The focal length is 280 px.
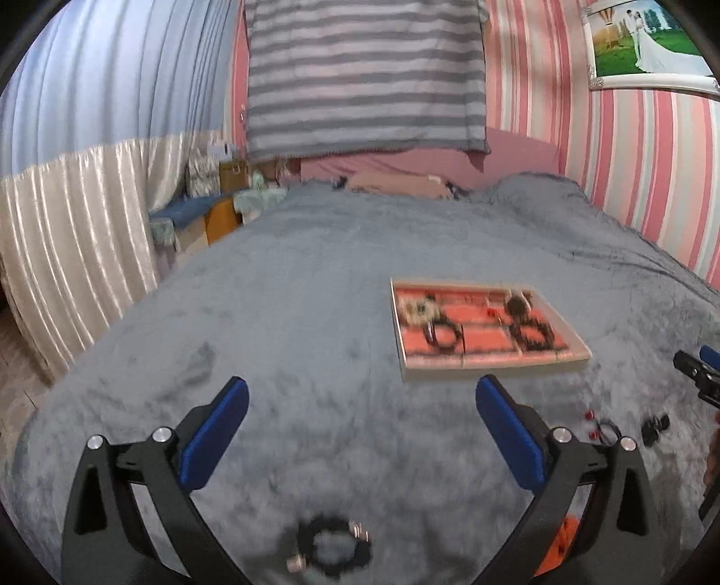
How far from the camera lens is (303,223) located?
96.2 centimetres

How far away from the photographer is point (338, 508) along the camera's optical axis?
0.203 meters

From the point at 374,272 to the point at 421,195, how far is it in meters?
1.100

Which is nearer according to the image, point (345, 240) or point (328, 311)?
point (328, 311)

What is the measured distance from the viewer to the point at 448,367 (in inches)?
13.09

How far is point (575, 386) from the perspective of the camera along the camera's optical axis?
0.324 metres

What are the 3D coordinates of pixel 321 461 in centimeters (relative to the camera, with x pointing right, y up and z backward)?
(-4.1, -17.1, -24.9)

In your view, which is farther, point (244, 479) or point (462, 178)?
point (462, 178)

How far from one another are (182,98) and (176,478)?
219.7 centimetres

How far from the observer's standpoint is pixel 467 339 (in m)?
0.432

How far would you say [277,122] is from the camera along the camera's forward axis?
1.662 metres

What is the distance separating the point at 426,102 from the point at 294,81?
93.8cm

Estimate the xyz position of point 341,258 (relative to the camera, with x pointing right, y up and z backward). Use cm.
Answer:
(-5.0, 9.2, -69.9)

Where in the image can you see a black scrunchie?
(331, 546)

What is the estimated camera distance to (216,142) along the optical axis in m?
1.809

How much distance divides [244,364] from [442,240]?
0.716 m

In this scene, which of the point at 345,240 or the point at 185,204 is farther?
the point at 185,204

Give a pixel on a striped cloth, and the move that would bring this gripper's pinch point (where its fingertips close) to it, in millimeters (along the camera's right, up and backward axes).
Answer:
[364,76], offset (21, 1525, -1333)

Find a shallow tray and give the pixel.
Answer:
[495, 362]

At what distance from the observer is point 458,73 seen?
1368mm
